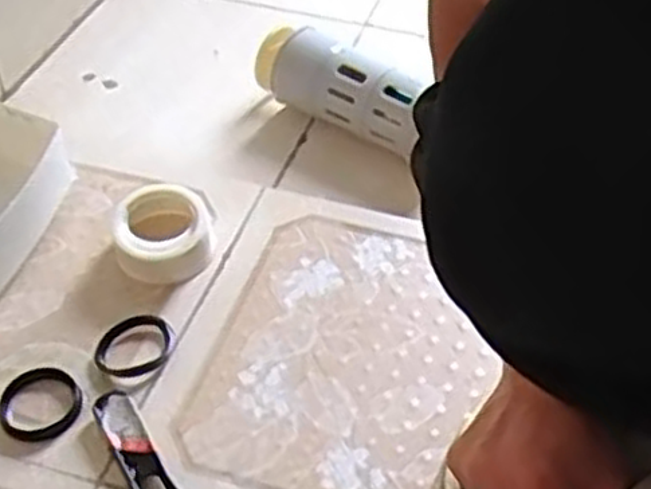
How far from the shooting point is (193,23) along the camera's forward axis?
1059mm

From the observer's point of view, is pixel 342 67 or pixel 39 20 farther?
pixel 39 20

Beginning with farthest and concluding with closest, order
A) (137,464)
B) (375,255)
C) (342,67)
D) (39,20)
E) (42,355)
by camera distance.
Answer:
(39,20) > (342,67) > (375,255) > (42,355) > (137,464)

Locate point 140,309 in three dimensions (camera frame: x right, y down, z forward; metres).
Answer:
(-0.141, 0.049, 0.722)

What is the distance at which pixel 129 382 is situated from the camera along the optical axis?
0.675m

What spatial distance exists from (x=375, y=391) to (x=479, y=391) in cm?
7.5

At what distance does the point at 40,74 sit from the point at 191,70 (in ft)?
0.507

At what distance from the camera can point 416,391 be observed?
2.221 feet

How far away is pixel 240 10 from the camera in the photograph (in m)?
1.074

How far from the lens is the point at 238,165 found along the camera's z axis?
866mm

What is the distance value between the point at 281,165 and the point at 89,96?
0.759 feet

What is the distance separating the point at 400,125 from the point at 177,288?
0.257m

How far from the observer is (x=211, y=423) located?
658mm

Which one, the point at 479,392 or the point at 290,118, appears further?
the point at 290,118

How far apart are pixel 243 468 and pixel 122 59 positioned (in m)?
0.534

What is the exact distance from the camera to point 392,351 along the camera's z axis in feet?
2.310

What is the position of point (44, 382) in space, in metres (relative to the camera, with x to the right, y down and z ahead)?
(-0.197, 0.096, 0.674)

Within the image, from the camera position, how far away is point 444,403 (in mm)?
668

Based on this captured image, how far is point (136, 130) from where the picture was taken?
0.909 m

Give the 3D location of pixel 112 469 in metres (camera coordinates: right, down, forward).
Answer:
(-0.141, 0.148, 0.634)

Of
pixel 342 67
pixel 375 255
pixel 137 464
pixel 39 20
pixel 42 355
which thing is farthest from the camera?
pixel 39 20

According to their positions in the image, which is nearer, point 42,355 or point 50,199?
point 42,355

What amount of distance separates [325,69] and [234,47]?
182mm
